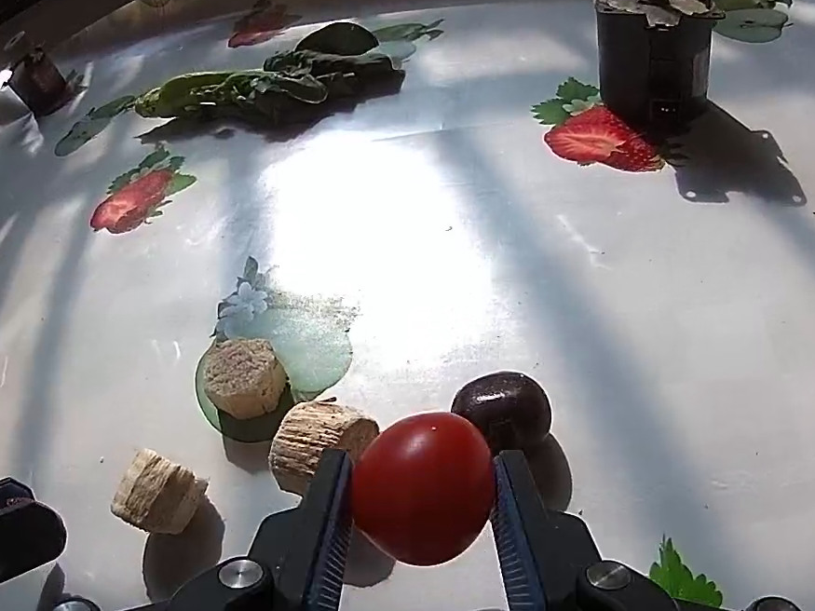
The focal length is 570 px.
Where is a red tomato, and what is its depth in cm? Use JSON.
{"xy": [422, 482], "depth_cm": 10.2}
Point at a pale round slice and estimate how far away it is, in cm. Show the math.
Pixel: (246, 381)
Edge pixels: (243, 339), (246, 419)
Apparent size = sqrt((246 - 243)^2 + (419 - 339)^2) = 80 px
Real size: about 2.6 cm
Depth = focal length * real size / apparent size = 570 * 2.6 / 80 = 18.5 cm
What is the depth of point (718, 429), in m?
0.143
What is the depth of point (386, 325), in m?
0.196
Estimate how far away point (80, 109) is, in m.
0.465
